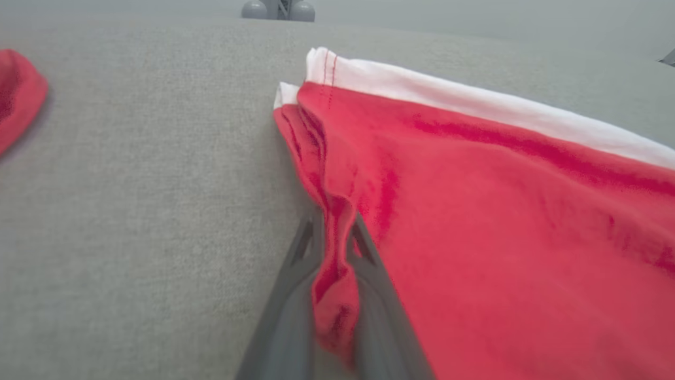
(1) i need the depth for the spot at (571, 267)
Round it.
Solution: The spot at (571, 267) sits about 13 cm away.
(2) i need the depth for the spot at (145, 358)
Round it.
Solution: The spot at (145, 358) sits about 10 cm away.
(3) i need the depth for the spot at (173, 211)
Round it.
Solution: The spot at (173, 211) sits about 13 cm away.
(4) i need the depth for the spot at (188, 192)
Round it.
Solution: The spot at (188, 192) sits about 14 cm away.
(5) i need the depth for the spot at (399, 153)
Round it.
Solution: The spot at (399, 153) sits about 15 cm away.
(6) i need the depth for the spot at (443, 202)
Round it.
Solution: The spot at (443, 202) sits about 14 cm away.
